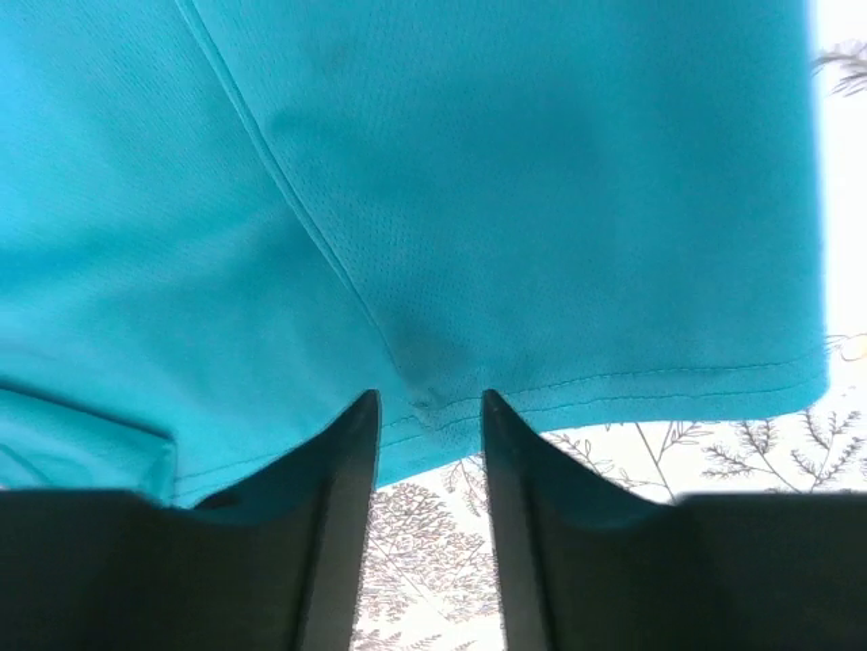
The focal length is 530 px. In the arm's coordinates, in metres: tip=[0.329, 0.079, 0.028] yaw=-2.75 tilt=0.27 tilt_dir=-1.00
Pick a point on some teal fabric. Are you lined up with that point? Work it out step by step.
Teal fabric: at (278, 209)
Spot straight below the gripper: (431, 370)
Gap right in the picture ≈ -0.039 m
Gap up in the picture ≈ 0.050 m
Picture right, in the arm's axes = (cos(yaw), sin(yaw)) = (cos(-2.75), sin(-2.75)) = (-0.924, -0.382)
Picture up, in the arm's axes = (-sin(yaw), cos(yaw)) = (0.382, -0.924)
Move = gap right × picture right + gap up × picture up = -0.039 × (-0.924, -0.382) + 0.050 × (0.382, -0.924) = (0.055, -0.031) m
New position = tip + move = (0.329, 0.079) + (0.055, -0.031) = (0.384, 0.048) m
Length of the move = √(0.055² + (-0.031)²) = 0.063 m
Lined up (within 0.02 m)? 0.063 ≥ 0.02, so no
